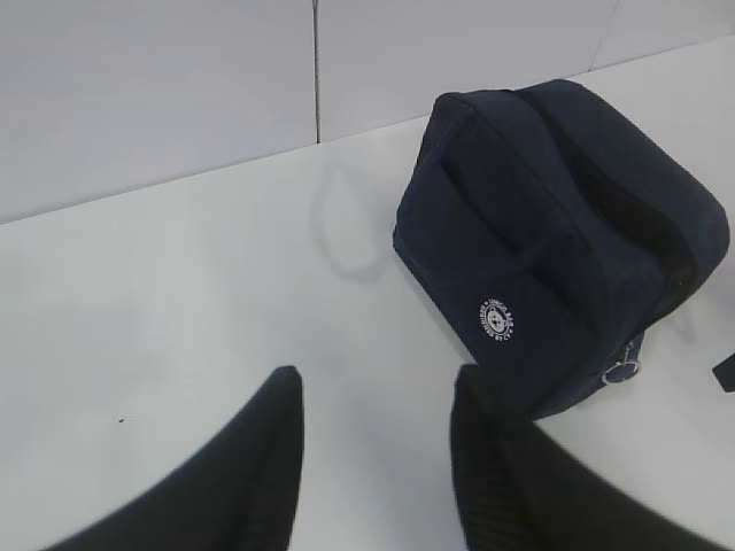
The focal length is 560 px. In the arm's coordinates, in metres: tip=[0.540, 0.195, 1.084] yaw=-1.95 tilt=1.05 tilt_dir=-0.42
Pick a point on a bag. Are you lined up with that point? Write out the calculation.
Bag: pixel (562, 229)
Spot straight below the gripper: below the picture
Gap right in the picture ≈ 0.128 m
Gap up in the picture ≈ 0.184 m
Picture right, in the arm's axes = (cos(yaw), sin(yaw)) = (cos(-1.95), sin(-1.95)) = (-0.370, -0.929)
Picture up, in the arm's axes = (-sin(yaw), cos(yaw)) = (0.929, -0.370)
Move = gap right · picture right + gap up · picture up = 0.128 · (-0.370, -0.929) + 0.184 · (0.929, -0.370) = (0.124, -0.187) m
Target = tip + move = (0.540, 0.195) + (0.124, -0.187) = (0.664, 0.008) m
Length of the move = √(0.124² + (-0.187)²) = 0.224 m
Lined up (within 0.02 m)? 0.224 ≥ 0.02, so no
